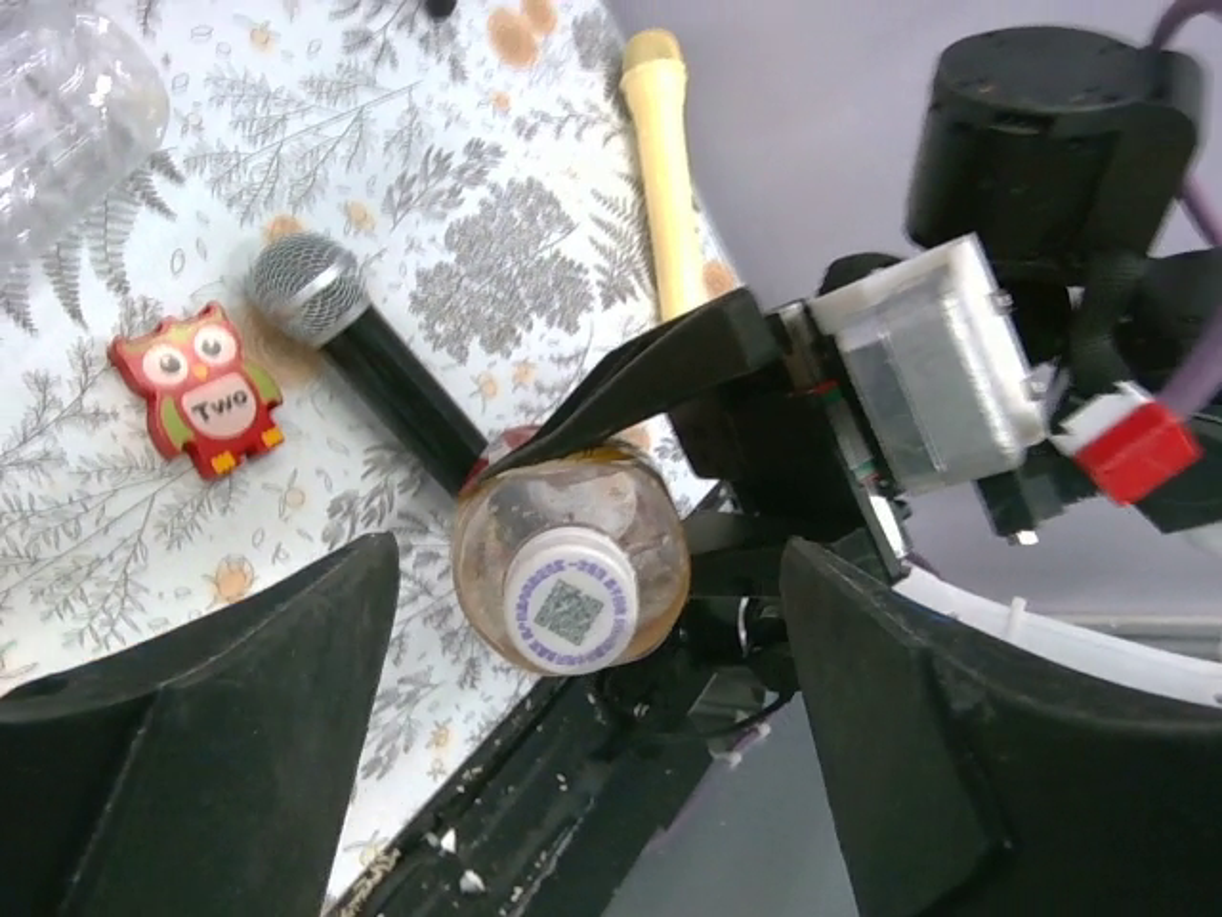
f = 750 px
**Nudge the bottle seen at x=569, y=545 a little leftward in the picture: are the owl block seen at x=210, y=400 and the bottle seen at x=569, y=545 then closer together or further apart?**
closer together

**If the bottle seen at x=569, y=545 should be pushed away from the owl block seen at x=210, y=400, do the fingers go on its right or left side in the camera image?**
left

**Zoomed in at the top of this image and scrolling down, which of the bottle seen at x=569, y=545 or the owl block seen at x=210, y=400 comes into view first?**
the owl block

